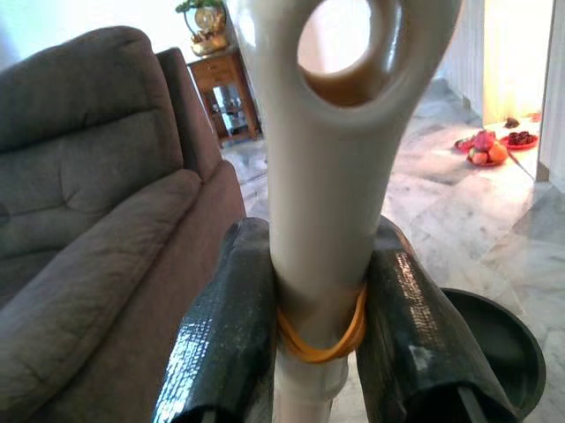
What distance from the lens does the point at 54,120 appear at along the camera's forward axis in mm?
918

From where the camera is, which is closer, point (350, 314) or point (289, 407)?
point (350, 314)

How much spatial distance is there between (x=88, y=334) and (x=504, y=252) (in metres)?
1.137

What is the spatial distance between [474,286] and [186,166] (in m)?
0.889

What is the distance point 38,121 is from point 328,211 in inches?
43.46

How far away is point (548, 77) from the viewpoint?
1.219 m

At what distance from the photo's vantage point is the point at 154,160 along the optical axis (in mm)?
917

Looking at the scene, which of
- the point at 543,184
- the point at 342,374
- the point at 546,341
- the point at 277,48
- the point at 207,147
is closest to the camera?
the point at 277,48

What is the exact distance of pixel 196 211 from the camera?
3.019 feet

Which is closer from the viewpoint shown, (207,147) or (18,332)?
(18,332)

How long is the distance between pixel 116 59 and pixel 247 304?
97.7cm

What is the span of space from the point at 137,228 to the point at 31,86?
471mm

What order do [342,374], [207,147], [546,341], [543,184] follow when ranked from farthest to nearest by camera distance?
[543,184] > [207,147] > [546,341] > [342,374]

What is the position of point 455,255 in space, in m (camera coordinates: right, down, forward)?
(0.549, 0.147, 1.164)

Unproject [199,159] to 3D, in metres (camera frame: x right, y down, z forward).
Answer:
(-0.248, -0.142, 1.026)

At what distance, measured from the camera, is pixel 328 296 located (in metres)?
0.071

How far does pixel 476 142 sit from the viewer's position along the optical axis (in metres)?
1.599

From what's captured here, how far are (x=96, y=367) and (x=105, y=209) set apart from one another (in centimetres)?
48.0

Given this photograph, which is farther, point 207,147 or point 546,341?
point 207,147

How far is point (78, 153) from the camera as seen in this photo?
0.919 metres

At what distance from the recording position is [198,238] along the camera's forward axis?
90.9 centimetres

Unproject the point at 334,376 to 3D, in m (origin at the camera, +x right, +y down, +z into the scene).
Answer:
(0.012, 0.044, 0.094)

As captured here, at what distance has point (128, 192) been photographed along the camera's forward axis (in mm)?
916
